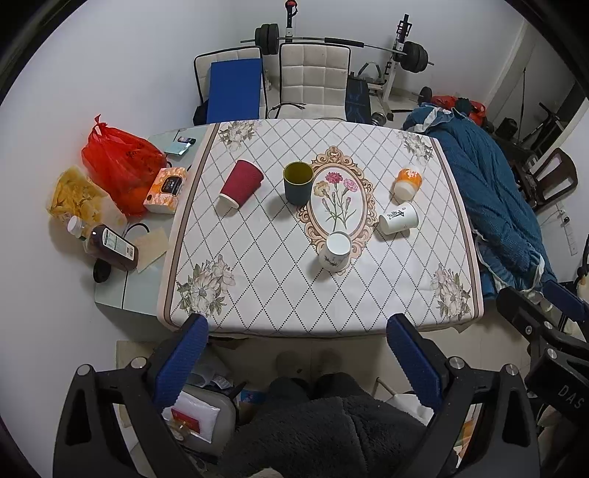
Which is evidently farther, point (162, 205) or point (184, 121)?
point (184, 121)

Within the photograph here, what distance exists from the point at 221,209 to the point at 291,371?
0.884 metres

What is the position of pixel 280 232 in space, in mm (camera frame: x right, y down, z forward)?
(-39, -43, 560)

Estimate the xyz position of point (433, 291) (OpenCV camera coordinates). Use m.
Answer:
(0.357, 0.109, 0.503)

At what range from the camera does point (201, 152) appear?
0.666 meters

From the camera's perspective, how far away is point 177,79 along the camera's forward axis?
2.609ft

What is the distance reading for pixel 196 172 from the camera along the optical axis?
0.634 meters

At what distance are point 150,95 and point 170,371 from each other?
107.3cm

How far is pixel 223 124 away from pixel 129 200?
434 millimetres

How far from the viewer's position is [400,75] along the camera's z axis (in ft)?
5.762

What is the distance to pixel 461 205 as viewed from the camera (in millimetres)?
601

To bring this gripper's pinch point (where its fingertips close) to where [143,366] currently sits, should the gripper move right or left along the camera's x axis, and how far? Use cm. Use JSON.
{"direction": "left", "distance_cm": 5.9}

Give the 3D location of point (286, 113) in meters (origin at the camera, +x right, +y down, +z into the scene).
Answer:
(-0.058, -0.815, 1.172)

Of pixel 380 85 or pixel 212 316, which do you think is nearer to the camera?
pixel 212 316

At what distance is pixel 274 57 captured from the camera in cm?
152.3

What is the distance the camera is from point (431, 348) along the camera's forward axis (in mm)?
77

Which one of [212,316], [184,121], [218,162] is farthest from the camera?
[184,121]

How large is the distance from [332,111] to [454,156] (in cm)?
90.6

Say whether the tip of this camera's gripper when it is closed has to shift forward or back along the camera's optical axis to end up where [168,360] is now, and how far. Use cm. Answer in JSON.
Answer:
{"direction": "back", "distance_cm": 5.9}

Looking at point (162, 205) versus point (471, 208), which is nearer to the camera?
point (162, 205)

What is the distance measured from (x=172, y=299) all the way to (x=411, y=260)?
61.5 centimetres

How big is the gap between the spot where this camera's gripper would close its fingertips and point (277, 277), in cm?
39.2

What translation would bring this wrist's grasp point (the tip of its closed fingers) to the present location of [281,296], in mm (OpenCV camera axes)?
(-32, 72, 373)

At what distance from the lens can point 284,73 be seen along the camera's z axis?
1.024m

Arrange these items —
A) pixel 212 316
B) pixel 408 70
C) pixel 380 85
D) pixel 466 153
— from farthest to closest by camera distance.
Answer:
pixel 380 85 → pixel 408 70 → pixel 466 153 → pixel 212 316

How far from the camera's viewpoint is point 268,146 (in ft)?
2.188

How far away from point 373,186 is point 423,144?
35.2 cm
